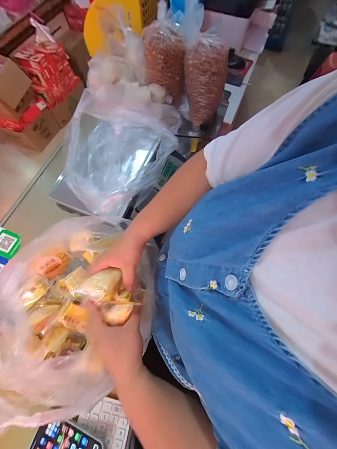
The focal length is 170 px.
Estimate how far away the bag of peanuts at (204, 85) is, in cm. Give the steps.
Endpoints: (207, 31), (198, 127)
Physical size ≈ 36.8 cm
Size in pixels = √((207 - 198)² + (127 - 31)²) = 96 px
Depth = focal length × physical size / size in pixels = 170 × 36.8 / 96 = 65.2 cm
